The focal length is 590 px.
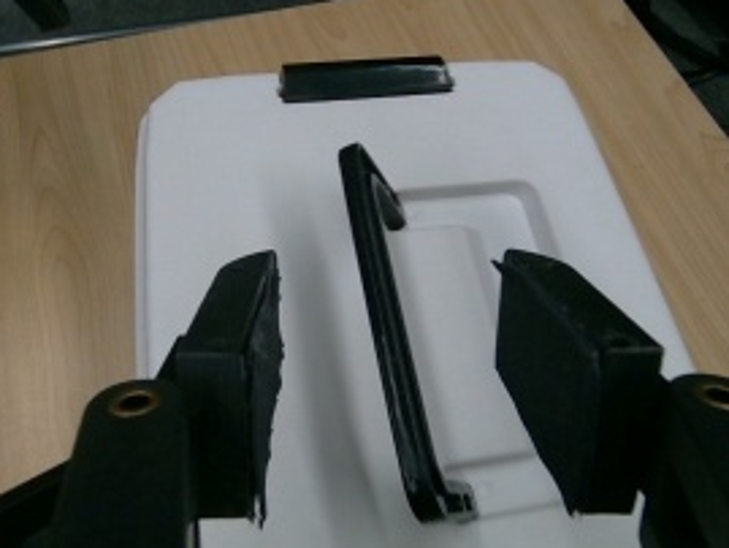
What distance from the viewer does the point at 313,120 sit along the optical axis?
225 mm

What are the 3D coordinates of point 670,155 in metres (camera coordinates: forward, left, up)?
(0.433, -0.222, 0.086)

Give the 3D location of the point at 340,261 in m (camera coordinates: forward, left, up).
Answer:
(0.201, 0.008, 0.004)

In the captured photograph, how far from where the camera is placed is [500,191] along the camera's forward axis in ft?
0.736

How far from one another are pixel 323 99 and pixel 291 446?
0.433ft

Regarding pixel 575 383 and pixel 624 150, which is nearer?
pixel 575 383

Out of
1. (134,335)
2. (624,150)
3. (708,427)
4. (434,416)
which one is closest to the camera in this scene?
(708,427)

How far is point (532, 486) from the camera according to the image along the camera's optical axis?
176mm

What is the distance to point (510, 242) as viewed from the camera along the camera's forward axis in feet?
0.717

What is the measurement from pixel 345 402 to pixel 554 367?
10.6 centimetres

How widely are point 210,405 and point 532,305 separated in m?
0.048

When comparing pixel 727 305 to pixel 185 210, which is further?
pixel 727 305

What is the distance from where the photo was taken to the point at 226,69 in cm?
41.6

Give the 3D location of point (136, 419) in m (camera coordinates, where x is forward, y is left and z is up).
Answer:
(0.062, 0.024, -0.015)

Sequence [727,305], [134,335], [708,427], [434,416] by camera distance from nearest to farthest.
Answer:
[708,427] → [434,416] → [134,335] → [727,305]

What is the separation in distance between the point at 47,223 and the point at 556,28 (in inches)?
16.15

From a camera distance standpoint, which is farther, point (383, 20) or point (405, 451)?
point (383, 20)

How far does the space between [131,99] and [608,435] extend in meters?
0.399

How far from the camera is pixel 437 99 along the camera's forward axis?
0.236m

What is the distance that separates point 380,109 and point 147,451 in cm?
19.4

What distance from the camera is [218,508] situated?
75 millimetres

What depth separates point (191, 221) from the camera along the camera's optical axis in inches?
7.93

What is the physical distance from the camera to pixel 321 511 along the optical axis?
165 millimetres
